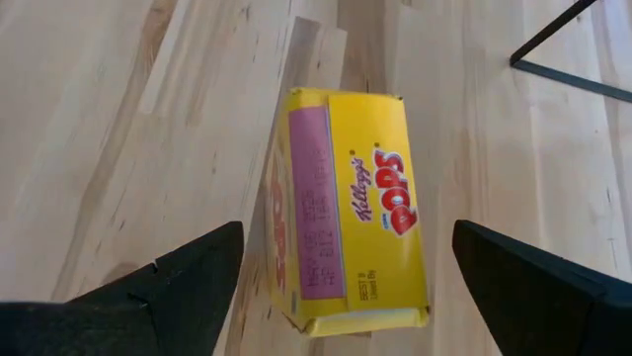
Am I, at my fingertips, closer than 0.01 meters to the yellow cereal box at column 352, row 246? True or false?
False
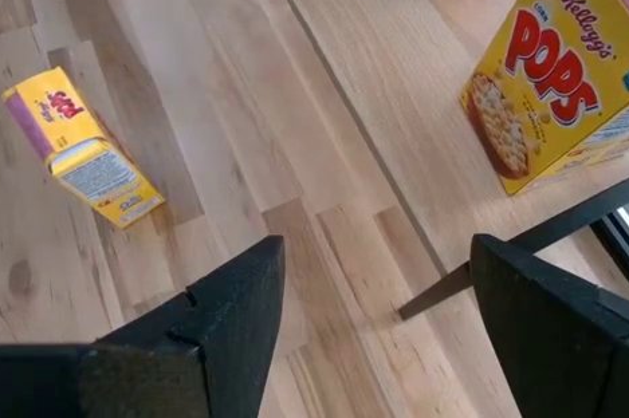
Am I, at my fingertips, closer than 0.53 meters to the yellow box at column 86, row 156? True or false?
True
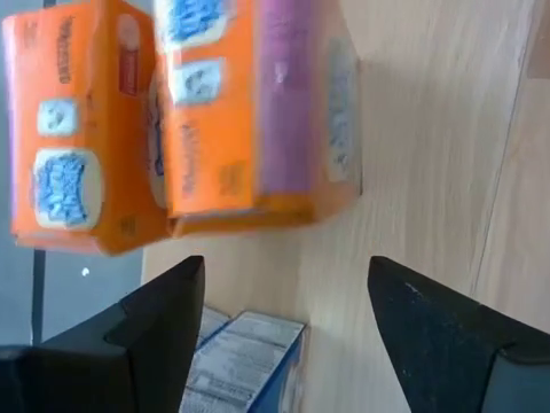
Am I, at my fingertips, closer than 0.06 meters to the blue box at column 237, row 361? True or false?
False
